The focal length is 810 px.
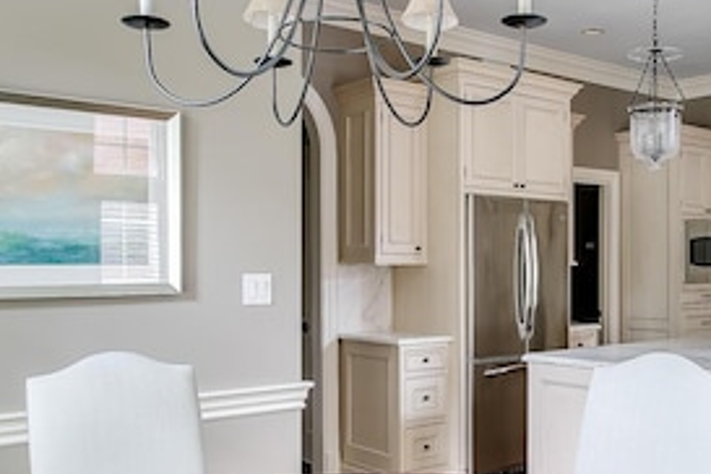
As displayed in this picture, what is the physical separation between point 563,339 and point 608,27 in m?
2.04

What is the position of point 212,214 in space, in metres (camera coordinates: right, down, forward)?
(-0.49, -0.07, 2.96)

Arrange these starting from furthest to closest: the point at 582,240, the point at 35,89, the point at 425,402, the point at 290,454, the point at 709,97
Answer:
1. the point at 709,97
2. the point at 582,240
3. the point at 425,402
4. the point at 290,454
5. the point at 35,89

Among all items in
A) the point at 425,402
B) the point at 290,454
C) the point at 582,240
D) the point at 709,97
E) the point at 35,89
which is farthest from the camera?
the point at 709,97

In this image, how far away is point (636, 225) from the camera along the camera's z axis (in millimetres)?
6083

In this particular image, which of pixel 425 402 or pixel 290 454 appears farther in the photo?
pixel 425 402

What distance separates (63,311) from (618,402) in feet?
5.64

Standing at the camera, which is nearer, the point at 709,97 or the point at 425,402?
the point at 425,402

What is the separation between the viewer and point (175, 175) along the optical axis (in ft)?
9.36

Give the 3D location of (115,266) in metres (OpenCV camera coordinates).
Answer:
(-0.76, 0.10, 2.74)

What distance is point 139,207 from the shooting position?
2805 mm

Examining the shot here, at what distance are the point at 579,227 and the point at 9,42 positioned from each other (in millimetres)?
3922

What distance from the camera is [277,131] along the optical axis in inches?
123

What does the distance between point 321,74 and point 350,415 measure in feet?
6.31

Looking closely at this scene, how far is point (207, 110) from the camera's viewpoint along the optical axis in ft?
9.66

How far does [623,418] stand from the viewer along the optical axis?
1986 millimetres

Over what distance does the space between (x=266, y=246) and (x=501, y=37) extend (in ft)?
10.1

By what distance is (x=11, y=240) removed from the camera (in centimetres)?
257

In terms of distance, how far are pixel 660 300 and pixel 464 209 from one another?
2.32 m

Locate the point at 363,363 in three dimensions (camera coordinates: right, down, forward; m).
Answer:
(0.06, 0.71, 4.53)

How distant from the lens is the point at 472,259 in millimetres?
4444

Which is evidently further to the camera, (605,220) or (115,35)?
(605,220)

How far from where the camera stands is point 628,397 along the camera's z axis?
1995 millimetres
